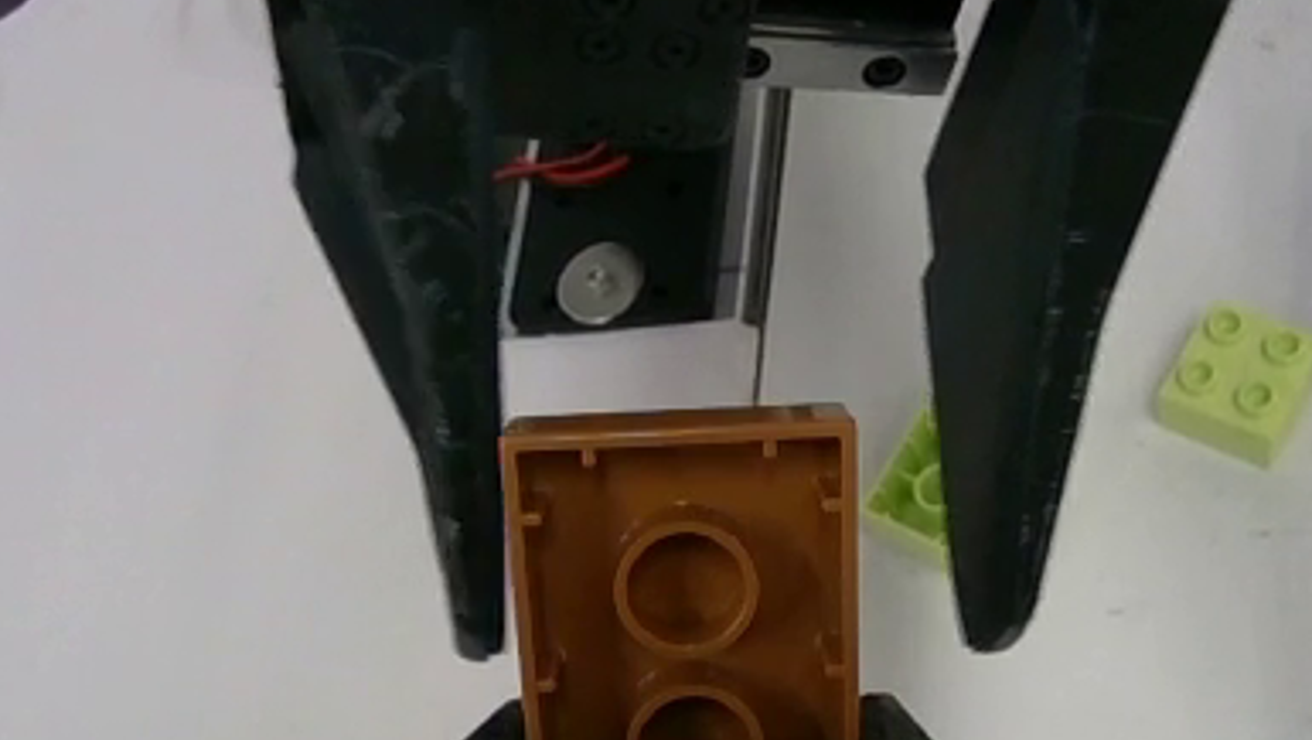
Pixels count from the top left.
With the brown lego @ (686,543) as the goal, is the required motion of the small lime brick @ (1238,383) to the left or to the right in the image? left
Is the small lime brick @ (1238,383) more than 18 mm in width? yes
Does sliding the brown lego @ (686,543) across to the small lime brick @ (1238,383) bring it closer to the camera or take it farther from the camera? farther
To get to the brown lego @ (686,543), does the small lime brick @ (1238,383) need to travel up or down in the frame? down
